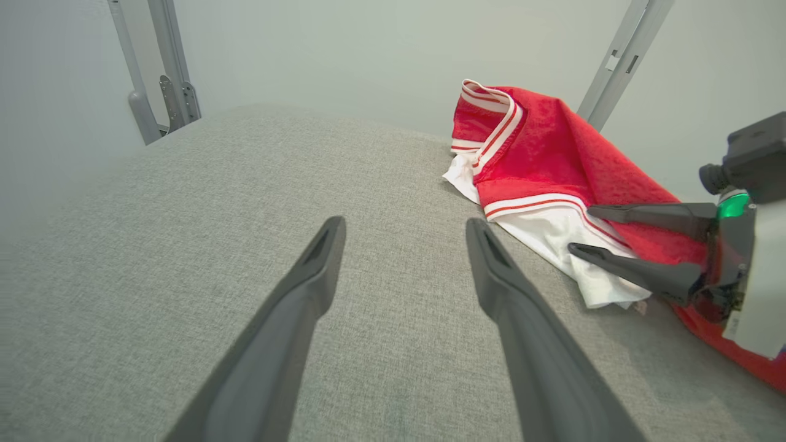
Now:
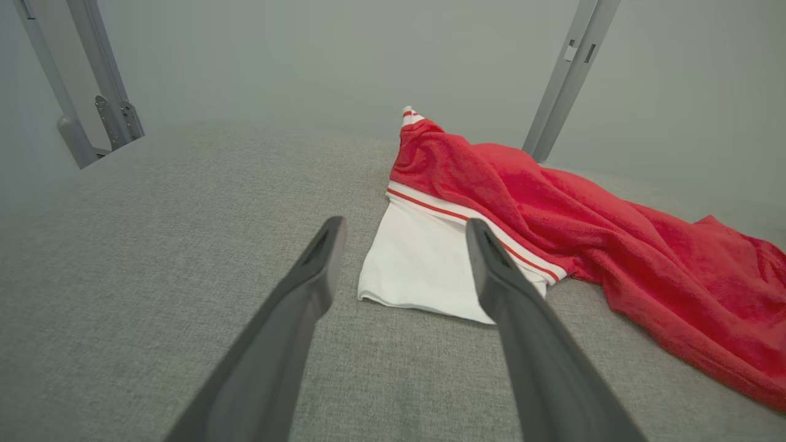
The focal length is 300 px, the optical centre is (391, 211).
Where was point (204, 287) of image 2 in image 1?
[281, 237]
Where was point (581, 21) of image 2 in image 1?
[625, 31]
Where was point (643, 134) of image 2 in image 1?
[680, 147]
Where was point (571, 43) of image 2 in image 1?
[614, 53]
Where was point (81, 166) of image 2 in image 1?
[146, 140]
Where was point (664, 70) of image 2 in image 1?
[706, 85]
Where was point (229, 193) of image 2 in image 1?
[296, 166]
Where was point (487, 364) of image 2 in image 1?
hidden
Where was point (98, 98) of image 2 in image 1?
[163, 77]
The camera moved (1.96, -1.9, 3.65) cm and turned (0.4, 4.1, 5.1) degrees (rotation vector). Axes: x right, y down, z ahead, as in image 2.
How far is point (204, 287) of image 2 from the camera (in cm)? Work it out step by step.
Match in image 1: (281, 237)
Lens distortion: small
Corrected for the turn = (281, 237) rotated by (-0.4, -4.1, -5.1) degrees = (259, 251)
Disparity in x = 259 - 204 = 55 px
Pixels from centre = 259 - 391 = -132 px
Depth = (focal length × move right - pixels from centre × move ahead) / disparity = (300 × 1.96 - (-132) × 3.65) / 55 = (588 - (-481.8)) / 55 = 1069.8 / 55 = 19.5 cm
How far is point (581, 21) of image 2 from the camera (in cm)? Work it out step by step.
Match in image 1: (625, 31)
Lens distortion: too large to triangulate
Depth by eye ≈ 54.7 cm
